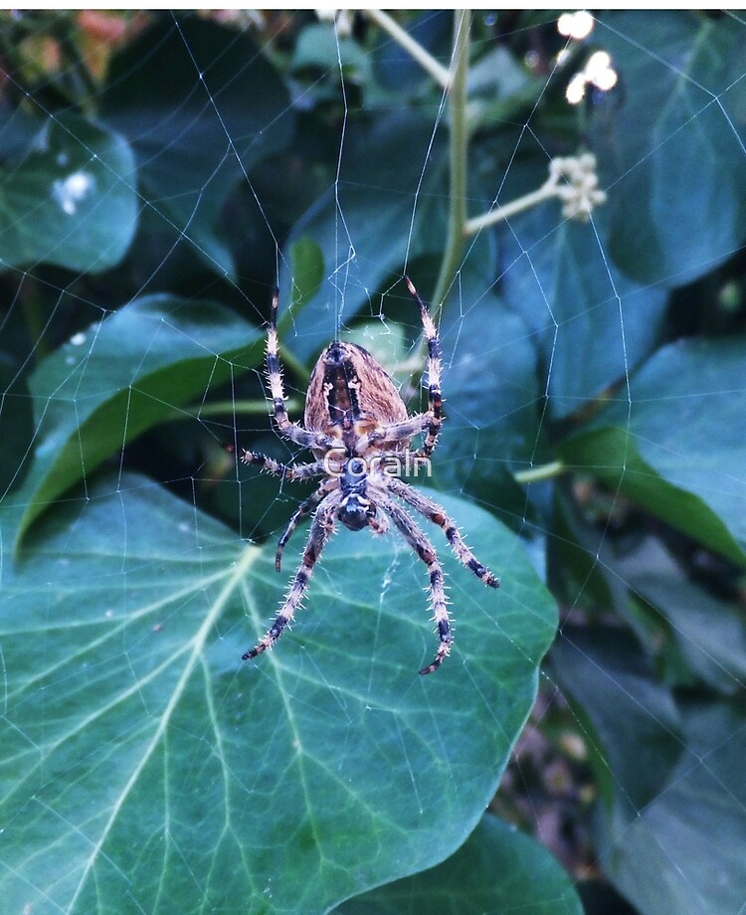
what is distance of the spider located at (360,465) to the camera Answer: About 9.7 cm from the camera.
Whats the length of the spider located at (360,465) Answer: About 3.5 cm.
